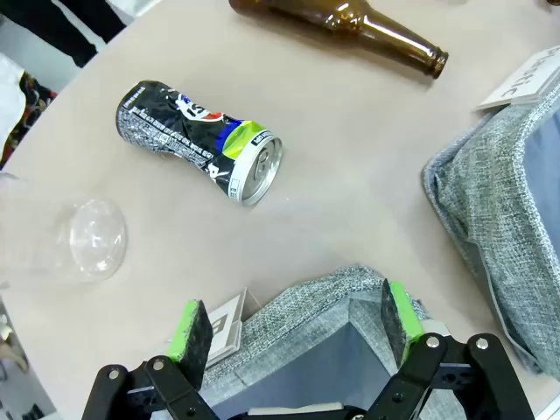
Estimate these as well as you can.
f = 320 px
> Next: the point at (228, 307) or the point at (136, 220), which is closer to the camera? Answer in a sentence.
The closer one is the point at (228, 307).
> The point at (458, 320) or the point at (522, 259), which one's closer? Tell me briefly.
The point at (522, 259).
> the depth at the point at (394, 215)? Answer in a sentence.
That's 23.2 centimetres.
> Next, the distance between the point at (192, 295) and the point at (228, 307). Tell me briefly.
4.4 centimetres or so.
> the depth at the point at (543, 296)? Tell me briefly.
12.5 centimetres or so.
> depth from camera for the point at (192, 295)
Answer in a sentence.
That's 25.1 centimetres.
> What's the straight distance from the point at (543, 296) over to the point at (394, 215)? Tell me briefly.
Around 12.8 centimetres.
